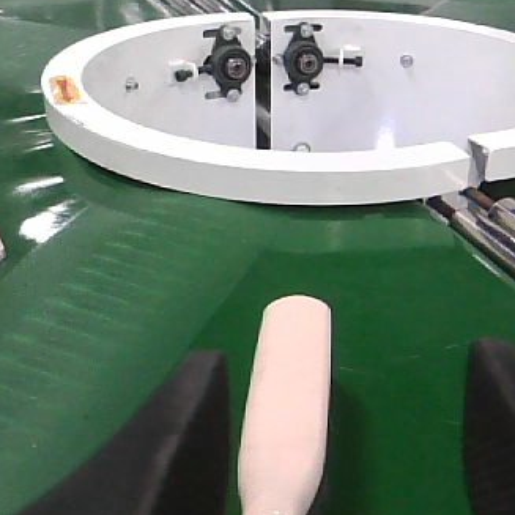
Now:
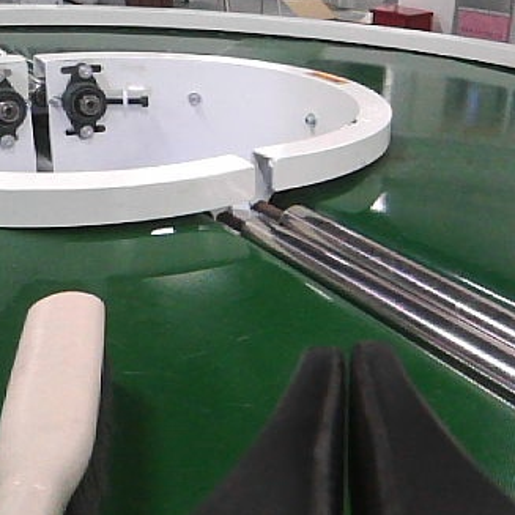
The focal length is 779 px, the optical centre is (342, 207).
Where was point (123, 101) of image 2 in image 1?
[339, 60]
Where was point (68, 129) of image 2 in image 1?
[286, 85]
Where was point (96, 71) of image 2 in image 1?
[316, 30]
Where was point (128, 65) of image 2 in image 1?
[346, 25]
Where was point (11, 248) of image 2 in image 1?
[242, 222]
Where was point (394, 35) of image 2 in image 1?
out of view
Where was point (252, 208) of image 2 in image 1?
[461, 194]
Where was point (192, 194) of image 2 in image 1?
[406, 182]
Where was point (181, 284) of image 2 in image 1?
[393, 277]
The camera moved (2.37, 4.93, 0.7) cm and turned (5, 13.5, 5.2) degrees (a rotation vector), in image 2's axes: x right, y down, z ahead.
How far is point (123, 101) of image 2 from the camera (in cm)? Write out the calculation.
Match in image 1: (339, 60)
Lens distortion: small
With the camera's turn undone = (339, 60) rotated by (-5, -13.5, -5.2) degrees = (143, 136)
Parallax in y = 136 - 101 = 35 px
Pixels from centre = 136 - 207 = -71 px
Depth = (focal length * move down - pixels from centre * move ahead) / parallax = (779 * 4.93 - (-71) * 0.7) / 35 = (3840.47 - (-49.7)) / 35 = 3890.17 / 35 = 111.1 cm
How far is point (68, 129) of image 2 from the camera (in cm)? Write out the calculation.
Match in image 1: (286, 85)
Lens distortion: small
With the camera's turn undone = (286, 85) rotated by (-5, -13.5, -5.2) degrees = (88, 164)
Parallax in y = 164 - 129 = 35 px
Pixels from centre = 164 - 207 = -43 px
Depth = (focal length * move down - pixels from centre * move ahead) / parallax = (779 * 4.93 - (-43) * 0.7) / 35 = (3840.47 - (-30.1)) / 35 = 3870.57 / 35 = 110.6 cm
